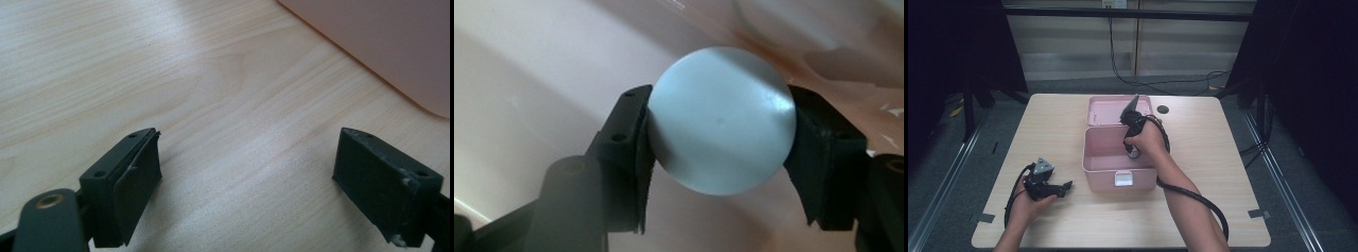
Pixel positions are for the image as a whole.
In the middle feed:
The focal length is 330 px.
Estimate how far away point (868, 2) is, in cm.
14.5
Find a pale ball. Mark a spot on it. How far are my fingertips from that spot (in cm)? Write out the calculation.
Where the fingertips would meet: at (714, 110), depth: about 11.2 cm
Pale ball: at (722, 119), depth: about 8.7 cm
Ahead = object depth - fingertip depth = 8.7 - 11.2 = -2.5 cm
Right of the fingertips: about 0.0 cm
Down from the fingertips: about 0.1 cm
Straight-line distance = sqrt(ahead^2 + right^2 + down^2) = sqrt((-2.5)^2 + 0.0^2 + 0.1^2) = 2.5 cm
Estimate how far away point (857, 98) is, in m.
0.15
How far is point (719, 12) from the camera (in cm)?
14.8
